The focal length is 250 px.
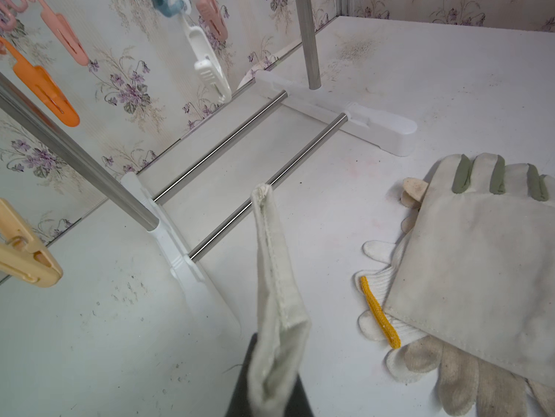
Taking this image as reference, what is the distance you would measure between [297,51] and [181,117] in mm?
363

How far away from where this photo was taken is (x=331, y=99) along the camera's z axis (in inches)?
17.96

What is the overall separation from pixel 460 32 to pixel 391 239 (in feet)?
1.65

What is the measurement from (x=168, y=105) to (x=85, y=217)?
308 millimetres

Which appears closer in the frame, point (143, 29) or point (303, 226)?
point (303, 226)

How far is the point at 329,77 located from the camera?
1.893 feet

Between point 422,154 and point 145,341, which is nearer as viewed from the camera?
point 145,341

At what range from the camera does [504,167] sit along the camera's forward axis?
32.4 cm

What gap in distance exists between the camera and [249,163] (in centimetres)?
48.5

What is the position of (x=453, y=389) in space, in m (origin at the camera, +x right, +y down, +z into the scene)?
(0.156, 0.150, 0.229)

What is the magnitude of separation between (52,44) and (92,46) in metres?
0.06

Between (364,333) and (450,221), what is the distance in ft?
0.50

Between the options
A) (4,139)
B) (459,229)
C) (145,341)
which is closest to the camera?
(459,229)

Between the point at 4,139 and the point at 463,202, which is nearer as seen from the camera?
the point at 463,202

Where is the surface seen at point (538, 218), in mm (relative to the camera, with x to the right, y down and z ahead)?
(261, 9, 256)

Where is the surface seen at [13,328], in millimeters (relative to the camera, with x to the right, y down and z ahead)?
(-454, 193, 413)

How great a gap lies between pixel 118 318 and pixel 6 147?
13.85 inches

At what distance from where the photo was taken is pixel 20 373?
0.36m

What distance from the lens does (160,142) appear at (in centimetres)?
60.7

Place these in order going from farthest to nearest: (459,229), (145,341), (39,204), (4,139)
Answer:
(39,204)
(4,139)
(145,341)
(459,229)

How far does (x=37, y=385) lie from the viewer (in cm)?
34.6

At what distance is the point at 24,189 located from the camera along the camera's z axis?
1.505 ft

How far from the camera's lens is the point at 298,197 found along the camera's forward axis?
408 millimetres
